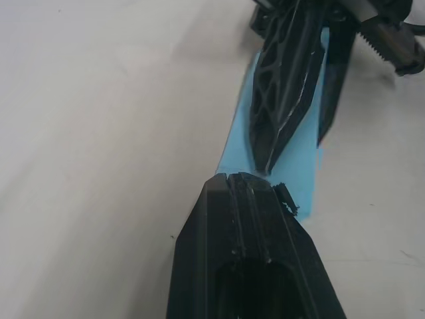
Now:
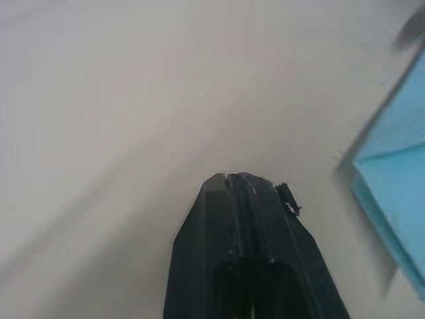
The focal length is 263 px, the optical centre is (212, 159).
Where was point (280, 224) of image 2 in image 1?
on the gripper
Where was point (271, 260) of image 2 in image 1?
on the gripper
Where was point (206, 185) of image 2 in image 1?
on the gripper
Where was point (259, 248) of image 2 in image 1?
on the gripper
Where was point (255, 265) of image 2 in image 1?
on the gripper
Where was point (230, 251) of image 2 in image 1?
on the gripper
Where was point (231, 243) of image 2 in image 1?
on the gripper
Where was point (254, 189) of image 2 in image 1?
on the gripper
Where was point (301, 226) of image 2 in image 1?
on the gripper
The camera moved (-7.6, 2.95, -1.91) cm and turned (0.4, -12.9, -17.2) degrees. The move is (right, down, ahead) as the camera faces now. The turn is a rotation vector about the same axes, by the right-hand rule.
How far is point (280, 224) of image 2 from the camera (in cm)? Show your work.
In image 1: it moves with the camera, so can't triangulate
Depth by eye ~ 6.2 cm
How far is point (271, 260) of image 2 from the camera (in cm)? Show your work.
In image 1: it moves with the camera, so can't triangulate
Depth by eye ~ 5.7 cm
